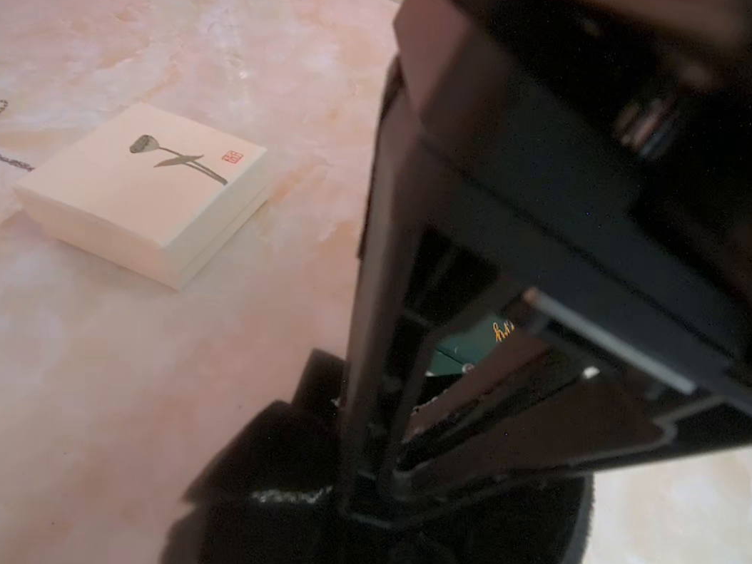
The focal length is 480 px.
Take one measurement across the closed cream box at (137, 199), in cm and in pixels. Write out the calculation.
Real span ≈ 9.1 cm
Edges: (111, 261), (174, 114)
Span in pixels = √((174 - 111)² + (261 - 114)²) = 160 px
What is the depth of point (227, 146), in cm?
27.5
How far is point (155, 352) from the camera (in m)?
0.233
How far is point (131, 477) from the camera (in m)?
0.198
